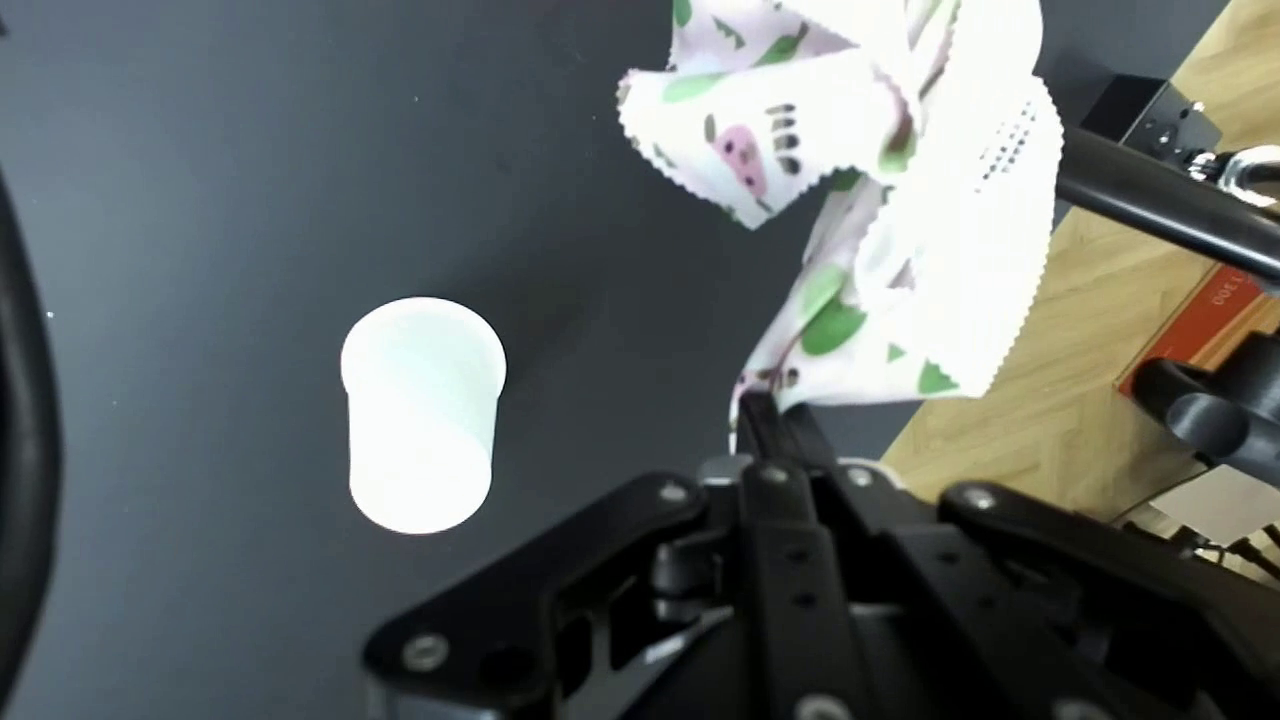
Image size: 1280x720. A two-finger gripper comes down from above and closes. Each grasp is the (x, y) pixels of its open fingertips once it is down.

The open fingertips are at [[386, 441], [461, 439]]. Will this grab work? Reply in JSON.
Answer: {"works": false, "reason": "too_narrow"}

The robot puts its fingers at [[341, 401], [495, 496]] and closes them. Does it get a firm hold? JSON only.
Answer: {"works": true}

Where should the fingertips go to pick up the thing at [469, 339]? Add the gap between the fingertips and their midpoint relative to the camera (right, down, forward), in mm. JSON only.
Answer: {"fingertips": [[329, 439], [512, 441]], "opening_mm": 83, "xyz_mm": [-105, 36, 348]}

